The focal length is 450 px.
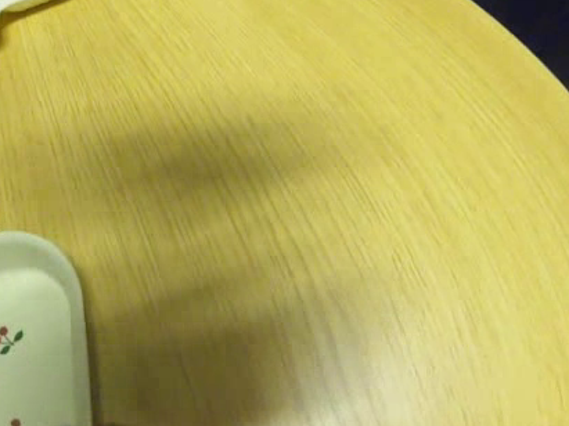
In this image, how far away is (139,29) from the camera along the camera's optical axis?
22.9 centimetres

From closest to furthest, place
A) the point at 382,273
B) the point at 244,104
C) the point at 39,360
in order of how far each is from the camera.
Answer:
the point at 39,360 < the point at 382,273 < the point at 244,104

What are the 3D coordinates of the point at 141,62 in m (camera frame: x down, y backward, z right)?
(-0.090, -0.216, -0.066)

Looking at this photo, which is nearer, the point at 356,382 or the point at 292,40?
the point at 356,382

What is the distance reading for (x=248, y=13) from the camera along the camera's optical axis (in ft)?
0.792

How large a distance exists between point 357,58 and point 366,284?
0.442 ft

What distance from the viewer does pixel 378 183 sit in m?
0.192

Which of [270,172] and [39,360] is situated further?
[270,172]

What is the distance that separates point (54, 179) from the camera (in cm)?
17.9

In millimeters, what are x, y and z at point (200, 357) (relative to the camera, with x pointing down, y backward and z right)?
(58, -150, -27)

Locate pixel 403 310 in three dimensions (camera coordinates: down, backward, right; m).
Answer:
(0.039, -0.167, 0.048)

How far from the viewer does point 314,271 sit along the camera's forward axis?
0.170m

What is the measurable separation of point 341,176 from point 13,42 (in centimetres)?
20.9

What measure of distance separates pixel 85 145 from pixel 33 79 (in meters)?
0.067

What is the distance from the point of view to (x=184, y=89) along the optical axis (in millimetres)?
208

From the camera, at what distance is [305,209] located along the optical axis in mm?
182

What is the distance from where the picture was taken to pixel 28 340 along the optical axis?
142mm

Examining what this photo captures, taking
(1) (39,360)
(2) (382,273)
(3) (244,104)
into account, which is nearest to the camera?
(1) (39,360)

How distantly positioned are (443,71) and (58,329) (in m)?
0.242

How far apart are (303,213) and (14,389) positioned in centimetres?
13.6

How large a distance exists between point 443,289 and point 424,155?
0.068m

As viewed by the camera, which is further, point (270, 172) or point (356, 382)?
point (270, 172)

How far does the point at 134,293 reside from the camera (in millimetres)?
158
